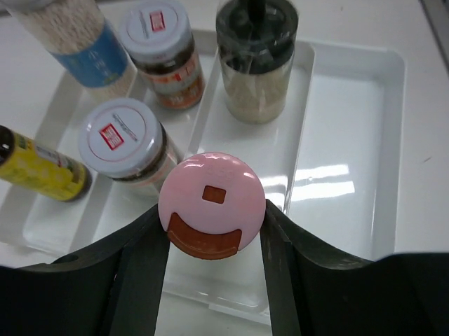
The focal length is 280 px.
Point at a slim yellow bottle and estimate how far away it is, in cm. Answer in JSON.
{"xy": [31, 166], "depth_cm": 21.4}
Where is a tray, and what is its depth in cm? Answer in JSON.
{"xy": [325, 160], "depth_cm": 27.9}
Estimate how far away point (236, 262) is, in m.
0.26
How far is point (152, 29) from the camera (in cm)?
22.9
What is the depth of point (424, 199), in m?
0.26
